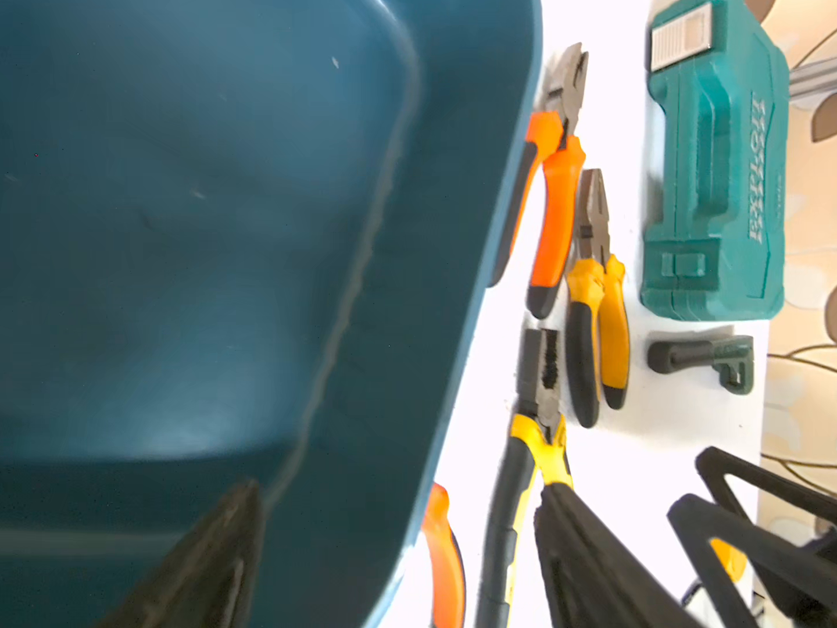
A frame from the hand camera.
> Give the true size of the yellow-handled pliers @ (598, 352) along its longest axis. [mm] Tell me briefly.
The maximum extent of the yellow-handled pliers @ (598, 352) is roughly 156 mm.
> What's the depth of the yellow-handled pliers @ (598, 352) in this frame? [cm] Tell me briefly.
In camera coordinates, the yellow-handled pliers @ (598, 352) has a depth of 27.3 cm.
